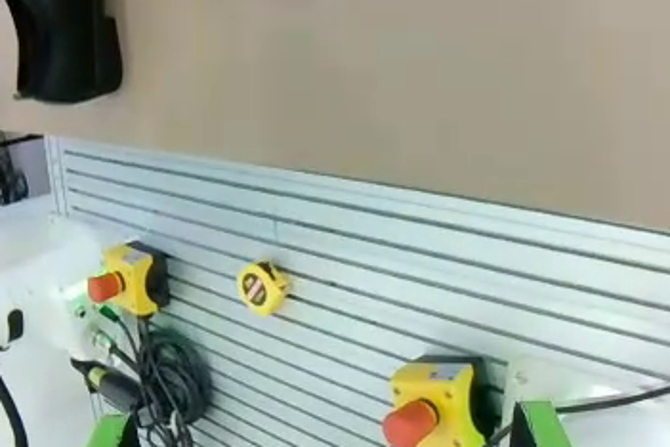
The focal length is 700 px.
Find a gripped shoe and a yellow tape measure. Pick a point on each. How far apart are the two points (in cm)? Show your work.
Gripped shoe: at (71, 63), depth ≈ 59.1 cm
Yellow tape measure: at (262, 283), depth ≈ 78.5 cm
Gap across the image ≈ 26.5 cm
Depth gap = 78.5 − 59.1 = 19.4 cm
Distance = √(gap across the image² + depth gap²) = √(26.5² + 19.4²) = 32.8 cm
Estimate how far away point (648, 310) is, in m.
0.504
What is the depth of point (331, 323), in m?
0.754
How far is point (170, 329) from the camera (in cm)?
96.9
